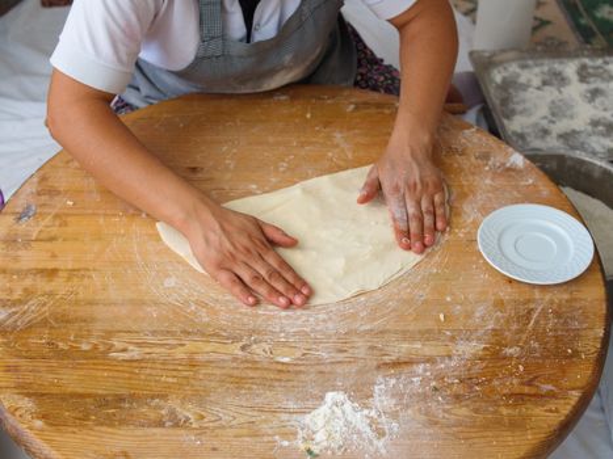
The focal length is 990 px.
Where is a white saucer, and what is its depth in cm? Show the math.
Location: (536, 244)
Edge pixels: (478, 232), (592, 255)
Size in pixels = √((592 - 478)² + (255 - 232)²) = 116 px
Real size ≈ 15.7 cm
Depth = focal length · real size / size in pixels = 990 · 15.7 / 116 = 134.0 cm
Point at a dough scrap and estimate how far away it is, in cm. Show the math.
Location: (324, 235)
Edge pixels: (159, 222), (422, 256)
Size in pixels = √((422 - 159)² + (256 - 222)²) = 265 px
Real size ≈ 36.1 cm
Depth = focal length · real size / size in pixels = 990 · 36.1 / 265 = 134.9 cm
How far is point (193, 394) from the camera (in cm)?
118.2
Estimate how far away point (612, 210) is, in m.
1.745
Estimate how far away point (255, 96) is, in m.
1.571
